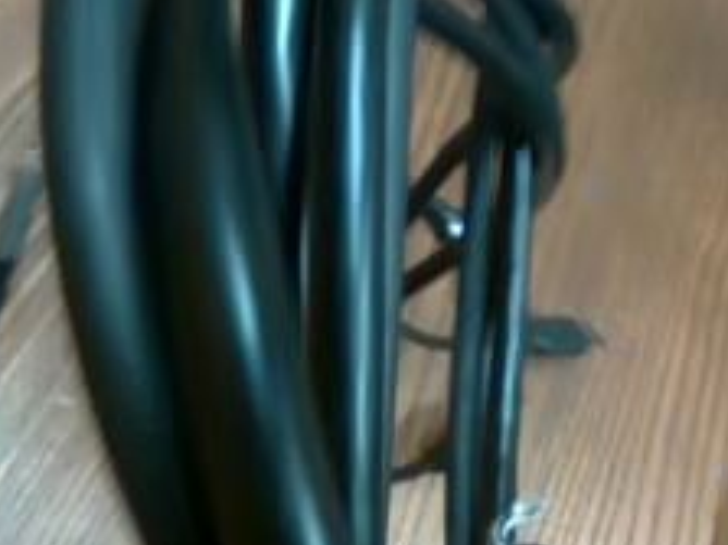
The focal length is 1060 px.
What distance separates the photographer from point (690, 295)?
1.360ft

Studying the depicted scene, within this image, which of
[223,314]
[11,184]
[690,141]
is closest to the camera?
[223,314]

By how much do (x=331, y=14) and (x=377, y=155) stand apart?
10 millimetres

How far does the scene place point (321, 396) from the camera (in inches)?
2.77

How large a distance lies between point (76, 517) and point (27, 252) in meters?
0.076

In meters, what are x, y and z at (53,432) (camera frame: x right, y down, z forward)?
(-0.085, 0.044, 0.301)

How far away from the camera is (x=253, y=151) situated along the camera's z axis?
6.8 cm

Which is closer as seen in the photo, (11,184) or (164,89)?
(164,89)

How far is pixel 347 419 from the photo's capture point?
0.070 meters

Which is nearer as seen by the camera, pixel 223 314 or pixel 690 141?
pixel 223 314

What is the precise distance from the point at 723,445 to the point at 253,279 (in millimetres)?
371

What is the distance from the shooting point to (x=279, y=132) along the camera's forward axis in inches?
2.79

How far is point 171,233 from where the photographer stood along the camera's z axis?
6.5 cm

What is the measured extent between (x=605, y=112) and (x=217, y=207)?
378 mm

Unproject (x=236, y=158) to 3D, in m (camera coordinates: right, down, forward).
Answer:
(-0.008, -0.007, 0.066)

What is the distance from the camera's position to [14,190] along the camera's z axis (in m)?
0.314

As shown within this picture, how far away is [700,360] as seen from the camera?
408mm

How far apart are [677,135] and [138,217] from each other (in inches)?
15.83

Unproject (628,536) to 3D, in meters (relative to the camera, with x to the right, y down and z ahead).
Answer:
(0.093, 0.092, 0.371)

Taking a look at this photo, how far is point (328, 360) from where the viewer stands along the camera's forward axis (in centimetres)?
7.0

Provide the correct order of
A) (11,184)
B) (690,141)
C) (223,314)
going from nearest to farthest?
(223,314) < (11,184) < (690,141)
